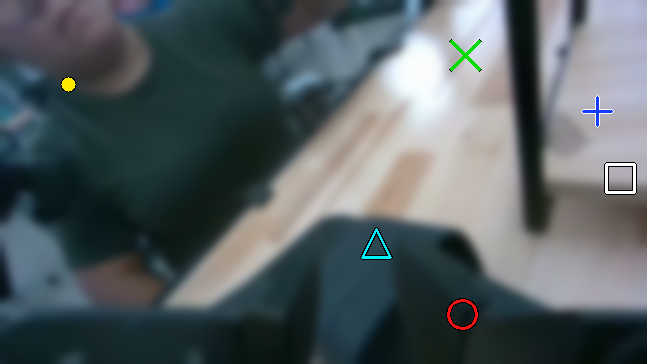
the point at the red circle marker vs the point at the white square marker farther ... the point at the white square marker
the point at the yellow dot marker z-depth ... 379 mm
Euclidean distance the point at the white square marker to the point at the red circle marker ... 158 mm
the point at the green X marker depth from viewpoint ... 428 mm
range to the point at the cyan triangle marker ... 182 mm
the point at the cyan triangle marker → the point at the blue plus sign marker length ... 159 mm
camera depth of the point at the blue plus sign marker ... 199 mm
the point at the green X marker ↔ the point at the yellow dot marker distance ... 489 mm
